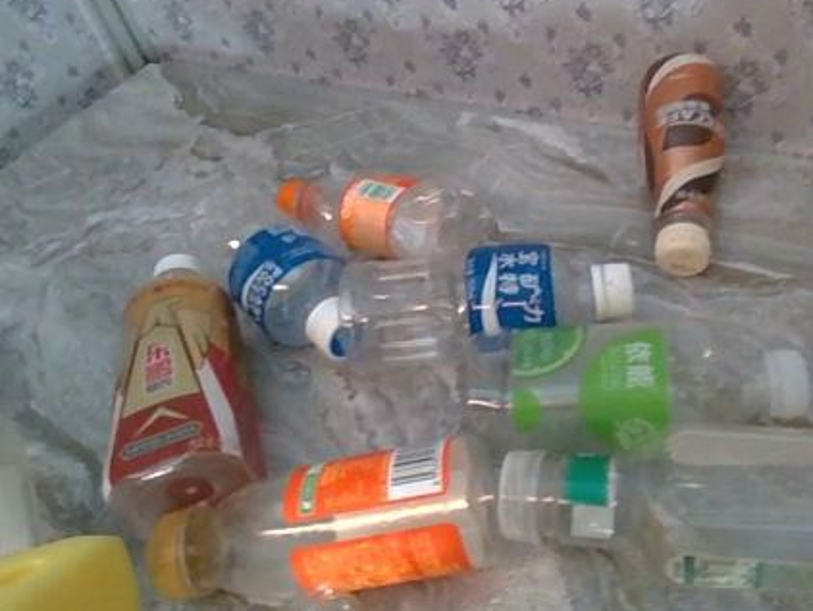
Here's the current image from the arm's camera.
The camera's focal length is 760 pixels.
depth check: the brown bottle at column 679, row 95 vs the blue-labelled bottle at column 286, row 274, which is farther
Return JSON.
Answer: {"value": "brown bottle"}
Does the brown bottle at column 679, row 95 have a width larger than 11 centimetres? Return JSON.
Answer: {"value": false}
Next, the distance between the brown bottle at column 679, row 95 and the blue-labelled bottle at column 286, row 274. Measure in cm. No need to be exact. Return JSON.
Answer: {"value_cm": 27}
